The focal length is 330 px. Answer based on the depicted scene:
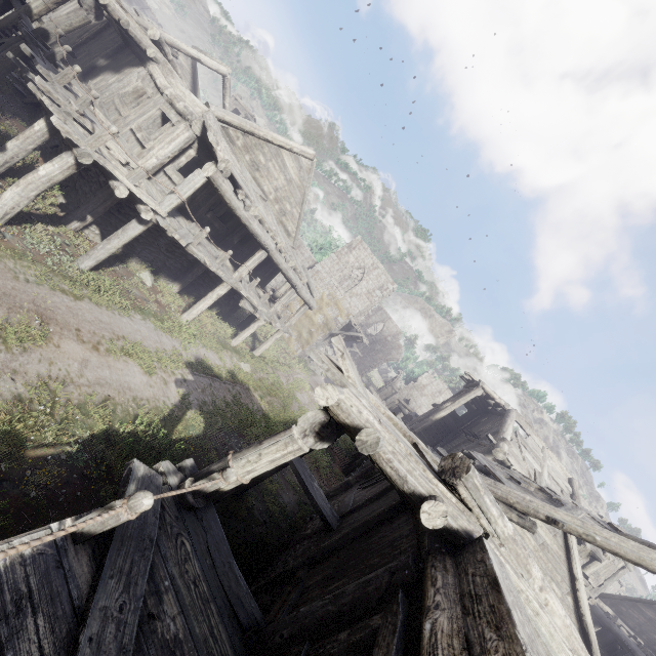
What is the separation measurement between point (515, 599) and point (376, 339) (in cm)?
5068

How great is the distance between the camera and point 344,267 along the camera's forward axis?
100 ft

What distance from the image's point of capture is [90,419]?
6633 mm

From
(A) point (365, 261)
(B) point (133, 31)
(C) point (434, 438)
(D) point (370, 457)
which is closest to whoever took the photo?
(D) point (370, 457)

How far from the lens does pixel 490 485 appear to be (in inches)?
318

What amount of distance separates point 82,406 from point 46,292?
3022mm

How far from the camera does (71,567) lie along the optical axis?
2932 millimetres

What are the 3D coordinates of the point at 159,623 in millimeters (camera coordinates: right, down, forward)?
(-1680, 2946, 3268)

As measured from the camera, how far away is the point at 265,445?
4.63m

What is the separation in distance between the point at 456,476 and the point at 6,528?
19.8 ft

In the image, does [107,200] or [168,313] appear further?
[168,313]

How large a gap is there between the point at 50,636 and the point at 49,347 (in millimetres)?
5870

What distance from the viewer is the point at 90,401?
6832 millimetres

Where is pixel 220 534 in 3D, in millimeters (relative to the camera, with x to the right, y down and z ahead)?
(-1547, 2984, 4738)

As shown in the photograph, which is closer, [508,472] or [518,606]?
[518,606]

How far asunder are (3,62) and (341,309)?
23662 mm

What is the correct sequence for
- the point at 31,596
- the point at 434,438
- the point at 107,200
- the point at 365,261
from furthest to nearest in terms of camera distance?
the point at 365,261 > the point at 434,438 > the point at 107,200 > the point at 31,596

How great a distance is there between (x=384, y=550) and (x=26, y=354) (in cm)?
724

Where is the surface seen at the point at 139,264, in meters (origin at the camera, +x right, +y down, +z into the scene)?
(-7.47, -2.50, 13.03)

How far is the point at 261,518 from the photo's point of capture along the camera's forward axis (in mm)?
9977

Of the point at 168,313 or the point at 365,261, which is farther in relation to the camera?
the point at 365,261

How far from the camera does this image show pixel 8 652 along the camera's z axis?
230 cm

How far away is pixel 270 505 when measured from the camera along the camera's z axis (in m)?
10.6
